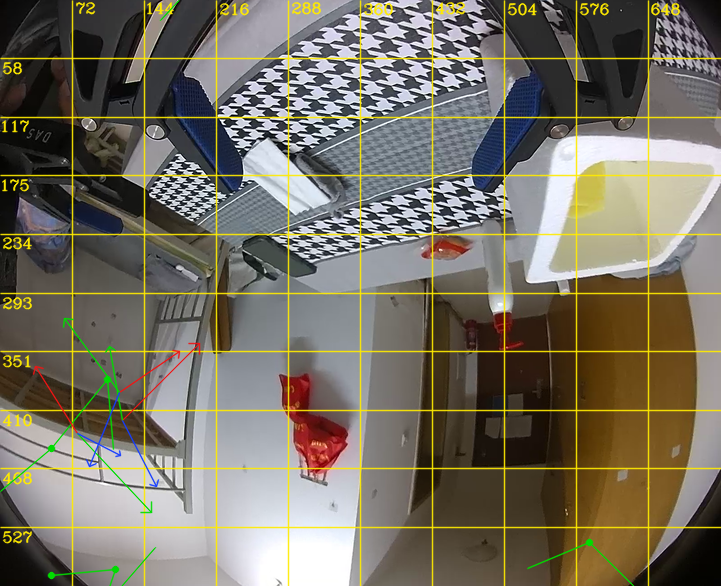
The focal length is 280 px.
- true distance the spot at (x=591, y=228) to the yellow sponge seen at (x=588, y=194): 7.2cm
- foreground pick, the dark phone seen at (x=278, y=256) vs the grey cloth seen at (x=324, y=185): the grey cloth
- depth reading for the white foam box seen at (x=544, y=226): 14.9cm
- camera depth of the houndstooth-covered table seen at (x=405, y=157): 31.2cm
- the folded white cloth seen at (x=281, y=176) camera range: 33.2cm
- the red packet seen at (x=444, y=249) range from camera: 45.6cm
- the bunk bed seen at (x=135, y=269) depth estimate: 149.0cm
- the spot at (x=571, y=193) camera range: 11.8cm
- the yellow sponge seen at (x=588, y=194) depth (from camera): 15.4cm
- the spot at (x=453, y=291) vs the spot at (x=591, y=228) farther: the spot at (x=453, y=291)
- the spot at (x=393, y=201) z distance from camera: 39.2cm
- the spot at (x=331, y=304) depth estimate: 171.0cm
